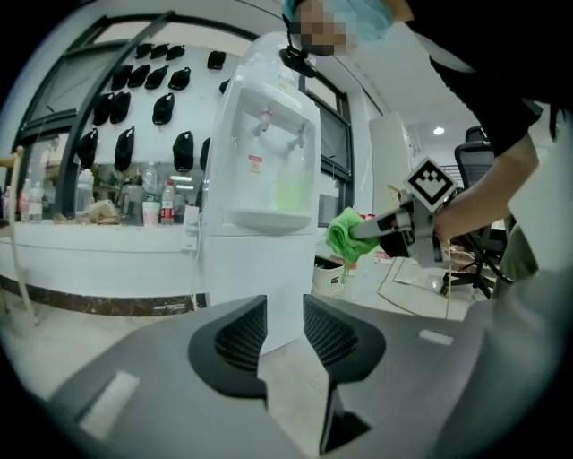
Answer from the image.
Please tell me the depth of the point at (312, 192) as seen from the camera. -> 37.7 cm
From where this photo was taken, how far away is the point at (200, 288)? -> 47.0 cm
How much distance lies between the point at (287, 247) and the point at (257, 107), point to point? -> 37.1 cm
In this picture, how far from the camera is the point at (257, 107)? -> 26.7 cm
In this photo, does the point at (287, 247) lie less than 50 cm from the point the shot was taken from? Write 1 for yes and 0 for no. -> 1
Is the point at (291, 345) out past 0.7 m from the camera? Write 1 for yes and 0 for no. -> 0
